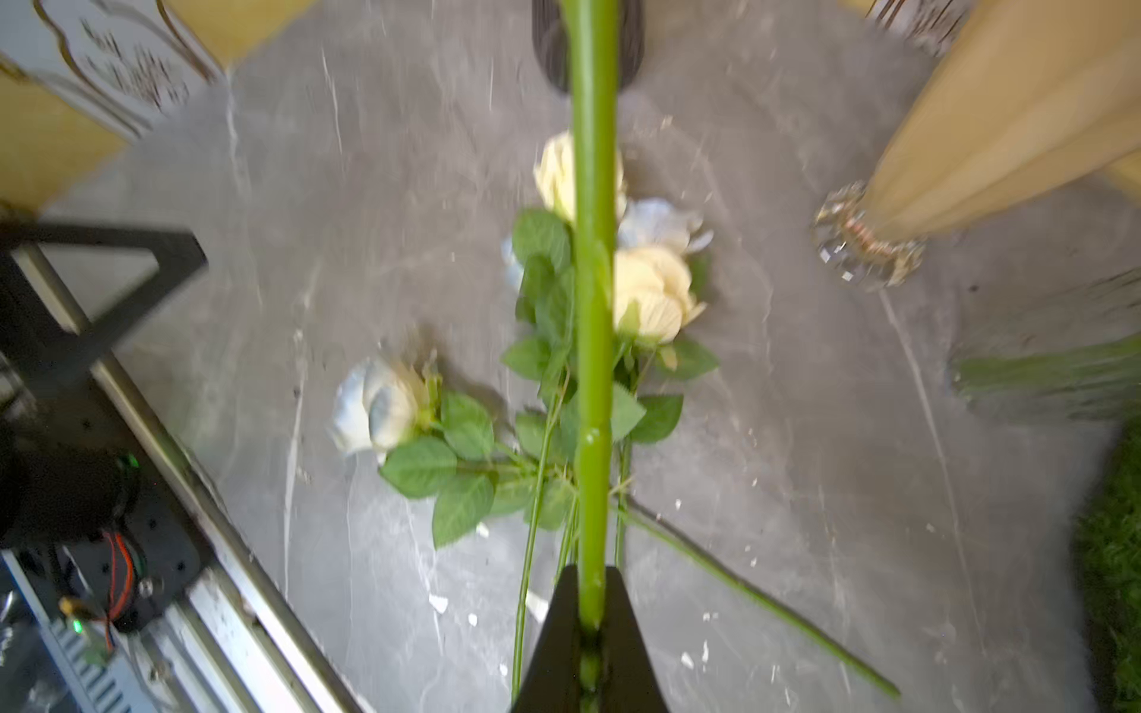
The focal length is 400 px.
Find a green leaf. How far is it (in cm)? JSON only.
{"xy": [418, 469], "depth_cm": 28.9}
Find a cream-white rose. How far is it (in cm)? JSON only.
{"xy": [651, 271], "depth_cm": 25.6}
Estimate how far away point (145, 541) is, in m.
0.295
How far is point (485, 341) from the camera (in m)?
0.336
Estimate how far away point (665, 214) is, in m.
0.290
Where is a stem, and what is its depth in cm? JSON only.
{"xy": [636, 516], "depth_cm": 30.2}
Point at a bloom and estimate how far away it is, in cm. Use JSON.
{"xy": [556, 164], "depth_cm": 28.3}
